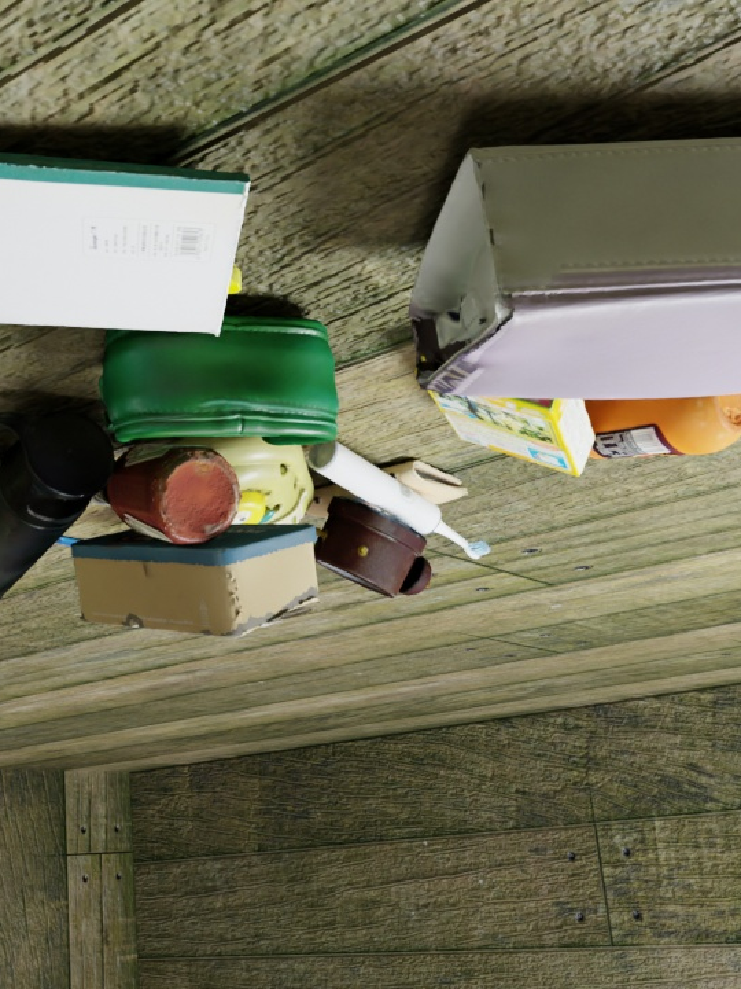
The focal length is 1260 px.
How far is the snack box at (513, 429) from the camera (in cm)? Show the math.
Endpoints: (452, 429), (595, 435)
Real size ≈ 8.8 cm
Size in the image = √((595 - 452)² + (435 - 429)²) = 143 px
Depth = focal length · real size / size in the image = 1260 · 8.8 / 143 = 77.5 cm
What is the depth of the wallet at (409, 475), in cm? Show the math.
Endpoints: (315, 487), (464, 481)
Real size ≈ 12.2 cm
Size in the image = √((464 - 315)² + (487 - 481)²) = 149 px
Depth = focal length · real size / size in the image = 1260 · 12.2 / 149 = 103.2 cm
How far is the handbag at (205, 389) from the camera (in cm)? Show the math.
Endpoints: (100, 378), (335, 381)
Real size ≈ 13.4 cm
Size in the image = √((335 - 100)² + (381 - 378)²) = 235 px
Depth = focal length · real size / size in the image = 1260 · 13.4 / 235 = 71.8 cm
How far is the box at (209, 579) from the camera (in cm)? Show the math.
Endpoints: (77, 588), (317, 575)
Real size ≈ 15.6 cm
Size in the image = √((317 - 77)² + (588 - 575)²) = 240 px
Depth = focal length · real size / size in the image = 1260 · 15.6 / 240 = 81.9 cm
